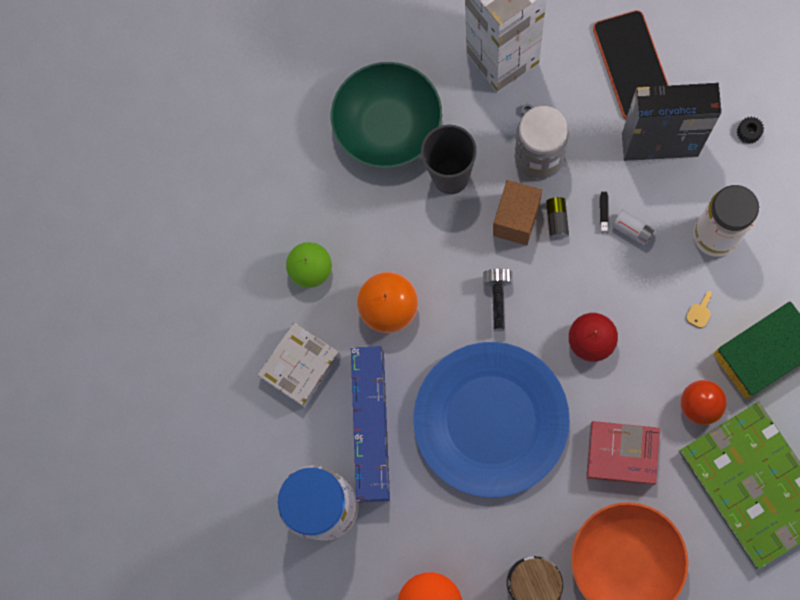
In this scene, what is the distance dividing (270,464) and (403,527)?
0.191 metres

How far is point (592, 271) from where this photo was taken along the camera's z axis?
162.9 centimetres

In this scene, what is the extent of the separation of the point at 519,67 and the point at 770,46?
34.6cm

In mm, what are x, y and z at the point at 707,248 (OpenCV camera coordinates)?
(397, -67, 1595)

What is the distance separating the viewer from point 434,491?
1.582m

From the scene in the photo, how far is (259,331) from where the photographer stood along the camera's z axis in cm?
164.1

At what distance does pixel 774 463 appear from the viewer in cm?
154.4

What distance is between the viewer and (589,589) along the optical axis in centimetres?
152.5

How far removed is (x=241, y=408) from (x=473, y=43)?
1.872ft

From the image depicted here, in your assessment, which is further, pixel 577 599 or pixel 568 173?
pixel 568 173

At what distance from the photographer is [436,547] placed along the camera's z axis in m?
1.567

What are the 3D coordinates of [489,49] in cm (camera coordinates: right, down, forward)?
(11.5, -32.1, 158.4)

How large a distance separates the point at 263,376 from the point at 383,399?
0.162 metres

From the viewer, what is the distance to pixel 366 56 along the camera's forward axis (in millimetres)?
1713

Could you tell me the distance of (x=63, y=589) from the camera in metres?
1.587
